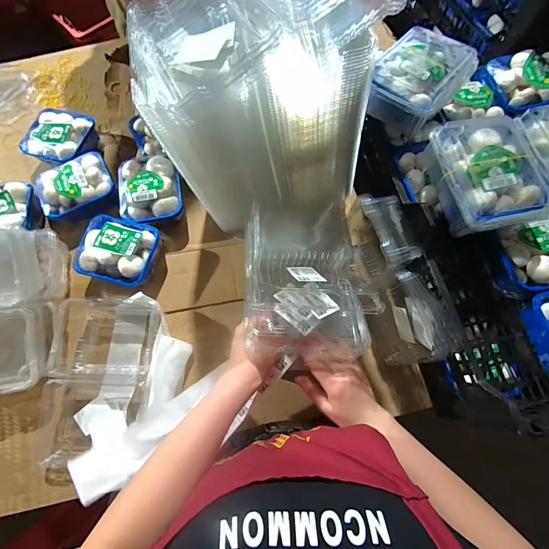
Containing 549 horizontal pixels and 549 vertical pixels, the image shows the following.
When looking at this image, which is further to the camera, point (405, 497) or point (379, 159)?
point (379, 159)

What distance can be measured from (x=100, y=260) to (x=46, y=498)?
1.328 ft

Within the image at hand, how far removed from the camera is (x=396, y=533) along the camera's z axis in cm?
19.2

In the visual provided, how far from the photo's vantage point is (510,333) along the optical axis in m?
0.48

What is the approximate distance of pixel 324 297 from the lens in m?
0.44

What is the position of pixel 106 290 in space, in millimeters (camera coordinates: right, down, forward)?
(-334, 32, 611)

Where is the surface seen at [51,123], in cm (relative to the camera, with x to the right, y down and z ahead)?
(-48.5, -32.9, 66.9)

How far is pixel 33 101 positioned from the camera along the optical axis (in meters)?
0.77

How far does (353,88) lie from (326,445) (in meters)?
0.41

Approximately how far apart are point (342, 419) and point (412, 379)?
0.750 ft

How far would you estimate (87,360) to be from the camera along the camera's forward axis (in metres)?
0.58

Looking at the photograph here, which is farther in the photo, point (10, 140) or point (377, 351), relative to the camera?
point (10, 140)

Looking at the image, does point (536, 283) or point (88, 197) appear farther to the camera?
point (88, 197)

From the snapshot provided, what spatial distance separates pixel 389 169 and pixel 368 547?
51.1 cm

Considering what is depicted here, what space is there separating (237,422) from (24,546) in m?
0.63

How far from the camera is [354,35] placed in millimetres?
321

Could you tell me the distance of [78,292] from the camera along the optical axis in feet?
2.07

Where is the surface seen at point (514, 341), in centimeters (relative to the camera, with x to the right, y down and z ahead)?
(37.7, 10.5, 48.2)

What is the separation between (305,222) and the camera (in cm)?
68.1

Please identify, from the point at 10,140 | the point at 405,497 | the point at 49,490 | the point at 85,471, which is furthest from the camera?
the point at 10,140

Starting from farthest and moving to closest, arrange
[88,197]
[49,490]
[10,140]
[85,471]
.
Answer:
[10,140], [88,197], [49,490], [85,471]

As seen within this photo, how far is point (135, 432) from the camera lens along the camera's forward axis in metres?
0.46

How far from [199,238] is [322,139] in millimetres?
335
